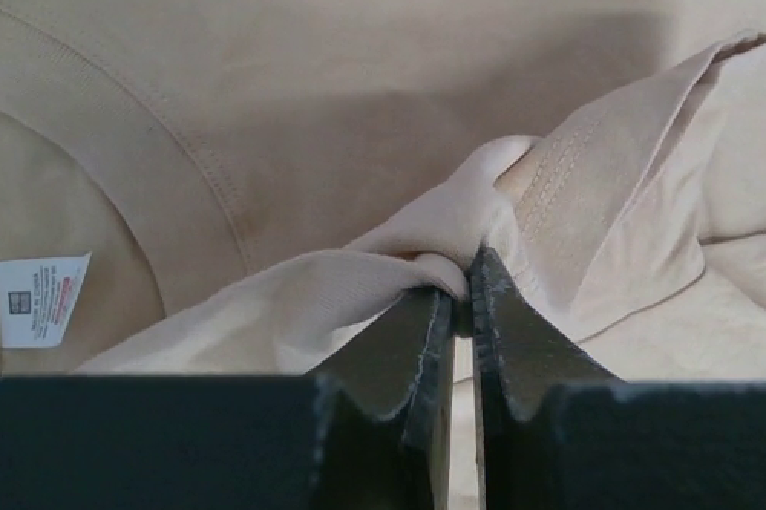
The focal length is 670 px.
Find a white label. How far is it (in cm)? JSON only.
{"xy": [37, 297], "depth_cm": 18.5}
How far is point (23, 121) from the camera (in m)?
0.18
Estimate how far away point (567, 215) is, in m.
0.17
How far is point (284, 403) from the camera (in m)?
0.03
